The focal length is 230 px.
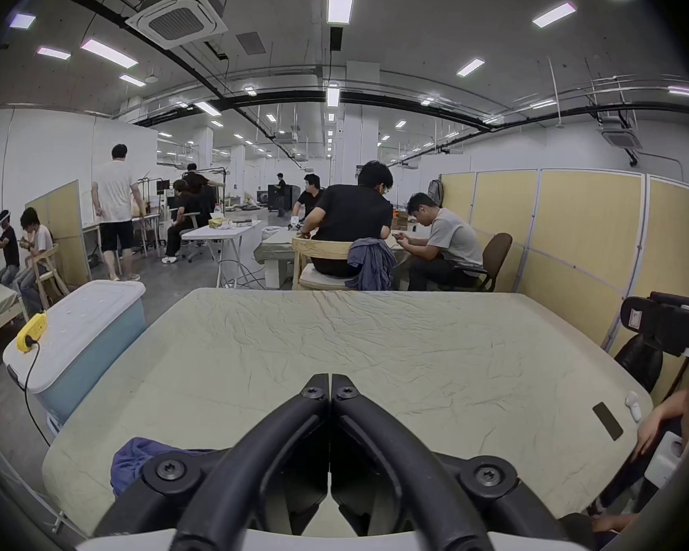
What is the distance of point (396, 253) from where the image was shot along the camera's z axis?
82.67 inches

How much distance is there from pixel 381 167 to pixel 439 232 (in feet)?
1.957

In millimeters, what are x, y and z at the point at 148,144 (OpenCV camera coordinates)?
(-4973, -3380, 3857)

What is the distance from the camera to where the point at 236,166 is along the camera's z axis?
21.034 ft

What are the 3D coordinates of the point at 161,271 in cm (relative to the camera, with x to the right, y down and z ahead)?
(-260.0, -6.1, 261.8)

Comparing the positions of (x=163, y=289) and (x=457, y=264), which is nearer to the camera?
(x=457, y=264)

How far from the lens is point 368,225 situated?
1.303 metres

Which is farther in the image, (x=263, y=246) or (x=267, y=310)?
(x=263, y=246)

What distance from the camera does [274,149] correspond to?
6.615 m

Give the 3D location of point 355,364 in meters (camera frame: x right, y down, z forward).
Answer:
(0.033, 0.264, 0.654)

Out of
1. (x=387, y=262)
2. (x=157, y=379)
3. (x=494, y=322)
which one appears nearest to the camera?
(x=157, y=379)

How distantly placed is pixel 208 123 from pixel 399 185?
641.3cm

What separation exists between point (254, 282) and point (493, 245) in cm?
233.6

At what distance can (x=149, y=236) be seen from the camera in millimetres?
3402

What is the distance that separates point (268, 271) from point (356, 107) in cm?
582.2

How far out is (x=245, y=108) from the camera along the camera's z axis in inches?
214.56

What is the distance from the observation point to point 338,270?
4.564 feet

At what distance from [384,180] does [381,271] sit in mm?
613

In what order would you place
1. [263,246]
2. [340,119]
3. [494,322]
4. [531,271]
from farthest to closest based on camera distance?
1. [340,119]
2. [263,246]
3. [531,271]
4. [494,322]

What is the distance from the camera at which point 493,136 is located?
18.880ft

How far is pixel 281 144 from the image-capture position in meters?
6.547

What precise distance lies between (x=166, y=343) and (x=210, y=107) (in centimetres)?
635.9
